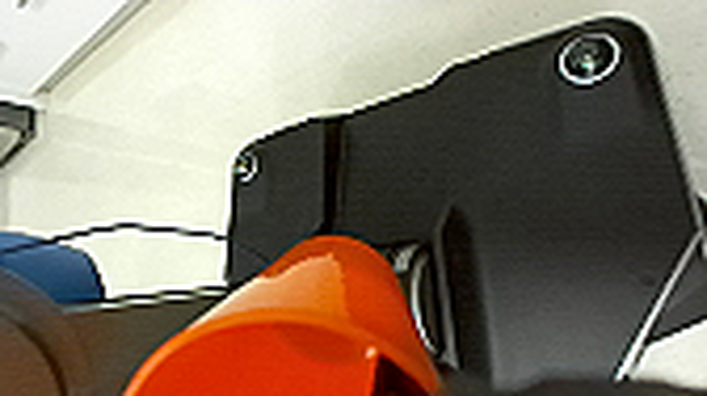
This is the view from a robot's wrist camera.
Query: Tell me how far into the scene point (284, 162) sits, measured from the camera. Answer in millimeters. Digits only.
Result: 664
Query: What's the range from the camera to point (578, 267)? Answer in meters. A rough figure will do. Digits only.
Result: 0.38
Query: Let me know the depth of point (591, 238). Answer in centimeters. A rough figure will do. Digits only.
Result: 38
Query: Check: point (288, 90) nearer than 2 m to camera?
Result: yes
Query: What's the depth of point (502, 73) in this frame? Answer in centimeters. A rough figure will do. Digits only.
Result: 46
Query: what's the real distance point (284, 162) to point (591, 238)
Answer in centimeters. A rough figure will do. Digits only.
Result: 47
